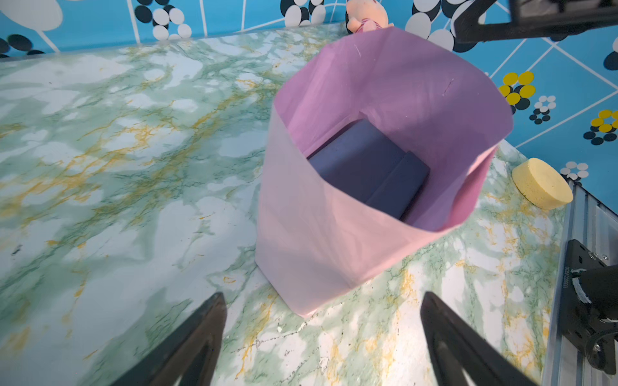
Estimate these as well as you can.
From this vantage point, how far off is point (270, 327) in centimetres? Roughly is fine.
Answer: It's about 21 centimeters away.
depth of point (477, 114)
Report lengths in centimetres. Roughly is fine.
Answer: About 15 centimeters.
From this vantage point, how far off is point (349, 268) in centimetres? Roughly is fine.
Answer: 10 centimeters from the camera.
